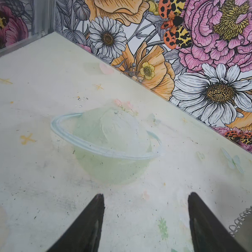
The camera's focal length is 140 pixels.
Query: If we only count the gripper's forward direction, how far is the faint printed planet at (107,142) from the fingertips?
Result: 215 millimetres
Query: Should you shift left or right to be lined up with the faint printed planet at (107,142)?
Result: left
